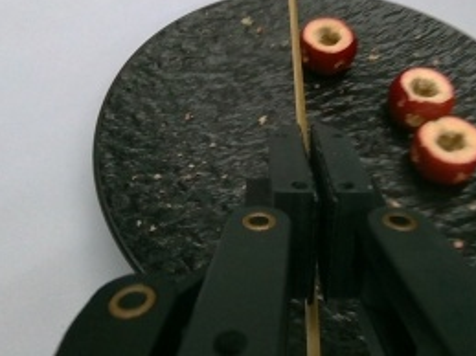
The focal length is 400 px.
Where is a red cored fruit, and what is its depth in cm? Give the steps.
Location: (449, 142)
Endpoints: (431, 181), (462, 120)
Apparent size = √((462 − 431)² + (181 − 120)²) = 68 px
True size ≈ 3.1 cm
Distance = focal length × true size / apparent size = 400 × 3.1 / 68 = 18.2 cm
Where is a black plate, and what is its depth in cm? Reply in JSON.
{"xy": [197, 101], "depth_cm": 19.1}
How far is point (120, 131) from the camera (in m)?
0.17
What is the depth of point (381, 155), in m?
0.18
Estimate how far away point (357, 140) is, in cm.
18.9
